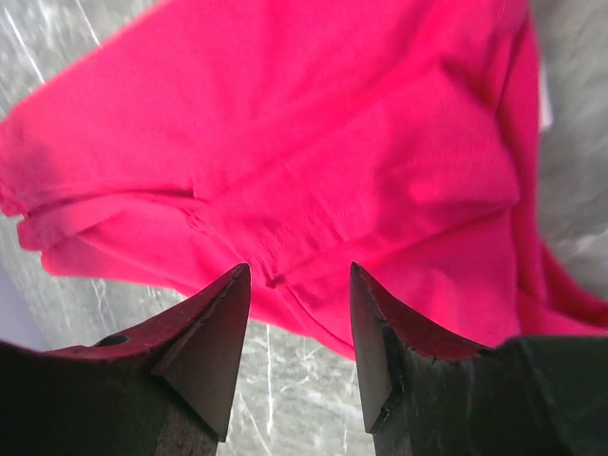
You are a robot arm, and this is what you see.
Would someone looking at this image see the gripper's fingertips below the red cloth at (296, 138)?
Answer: Yes
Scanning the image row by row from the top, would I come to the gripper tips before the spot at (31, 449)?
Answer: Yes
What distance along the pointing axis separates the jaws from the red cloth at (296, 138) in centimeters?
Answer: Approx. 7.2 cm
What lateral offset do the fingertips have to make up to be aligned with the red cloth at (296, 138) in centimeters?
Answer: 0.3 cm left
